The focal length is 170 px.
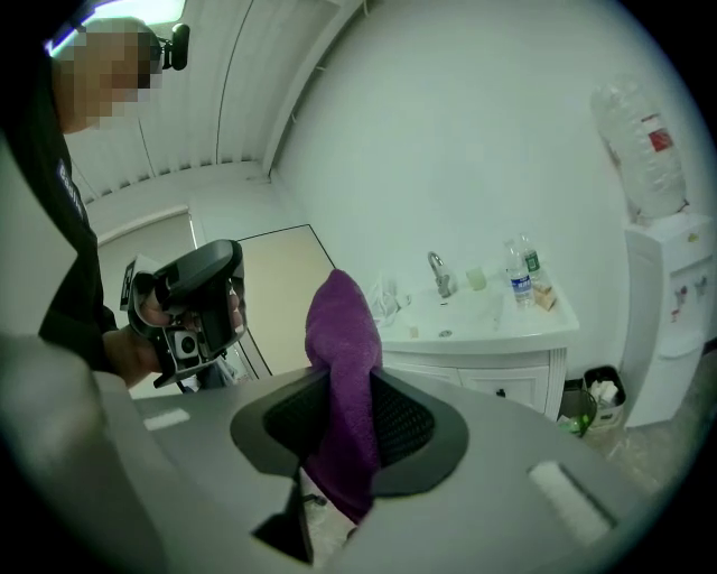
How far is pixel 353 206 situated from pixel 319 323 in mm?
1219

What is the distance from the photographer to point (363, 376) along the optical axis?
9.5 centimetres

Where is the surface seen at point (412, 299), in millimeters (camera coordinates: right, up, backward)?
(358, -103, -1073)

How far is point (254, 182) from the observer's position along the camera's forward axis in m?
1.70

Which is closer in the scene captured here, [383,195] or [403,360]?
[403,360]

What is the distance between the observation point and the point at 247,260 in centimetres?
122.3

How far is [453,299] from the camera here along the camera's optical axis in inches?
32.21

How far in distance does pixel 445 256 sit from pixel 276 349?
124.8 centimetres

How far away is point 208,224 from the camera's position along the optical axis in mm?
1331

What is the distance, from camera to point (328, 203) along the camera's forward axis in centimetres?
135.1

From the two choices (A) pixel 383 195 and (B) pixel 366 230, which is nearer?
(A) pixel 383 195

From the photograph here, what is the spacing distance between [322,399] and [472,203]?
36.17 inches

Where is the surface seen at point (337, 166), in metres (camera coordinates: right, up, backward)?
(-0.155, 0.900, -1.141)

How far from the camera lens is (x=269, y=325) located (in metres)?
1.14

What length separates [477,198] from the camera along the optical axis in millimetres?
639

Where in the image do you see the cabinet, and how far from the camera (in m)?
(493, 364), 0.415 m

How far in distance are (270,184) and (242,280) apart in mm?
2259

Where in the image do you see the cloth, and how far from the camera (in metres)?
(341, 336), 0.106 metres

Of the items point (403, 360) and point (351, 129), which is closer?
point (403, 360)
